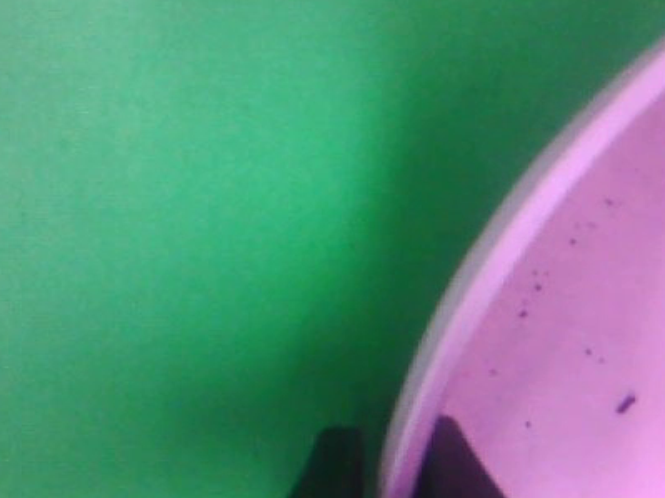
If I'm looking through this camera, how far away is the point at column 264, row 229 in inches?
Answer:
It's about 4.1 inches away.
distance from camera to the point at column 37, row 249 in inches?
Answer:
Maybe 3.9 inches.
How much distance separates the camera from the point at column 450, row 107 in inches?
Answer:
About 4.1 inches from the camera.
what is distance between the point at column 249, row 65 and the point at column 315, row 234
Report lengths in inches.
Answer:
That's roughly 0.9 inches.
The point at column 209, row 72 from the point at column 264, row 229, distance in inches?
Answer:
About 0.8 inches, straight-line.
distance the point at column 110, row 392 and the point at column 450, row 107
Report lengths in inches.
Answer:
I get 2.2 inches.
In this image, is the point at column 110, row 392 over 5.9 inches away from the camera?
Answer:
No
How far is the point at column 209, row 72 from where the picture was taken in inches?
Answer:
3.9 inches.
